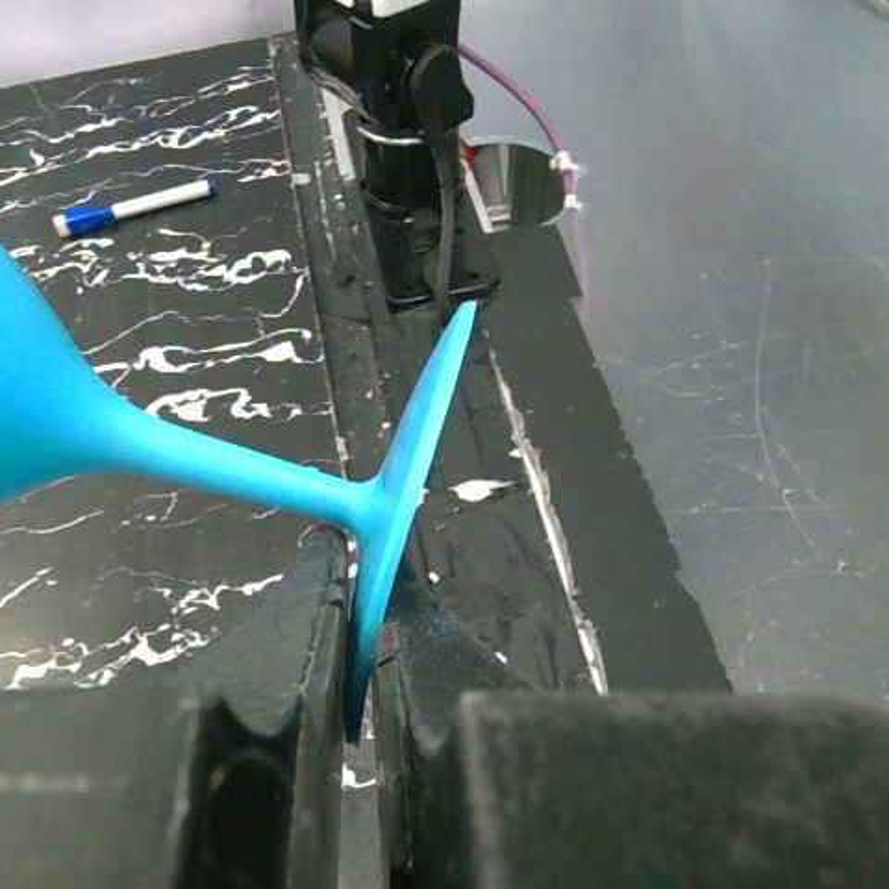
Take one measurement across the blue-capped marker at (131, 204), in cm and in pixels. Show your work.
Physical span: about 10.9 cm
Endpoints: (57, 228), (210, 180)
Span in pixels = sqrt((210 - 57)^2 + (228 - 180)^2) = 160 px
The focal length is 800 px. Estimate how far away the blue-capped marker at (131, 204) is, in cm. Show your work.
Distance = focal length * physical span / span in pixels = 800 * 10.9 / 160 = 54.5 cm
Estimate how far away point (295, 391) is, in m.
0.456
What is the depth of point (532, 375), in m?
0.445
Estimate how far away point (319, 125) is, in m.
0.594
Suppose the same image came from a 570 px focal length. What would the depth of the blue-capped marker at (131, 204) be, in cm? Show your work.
Distance = focal length * physical span / span in pixels = 570 * 10.9 / 160 = 38.8 cm
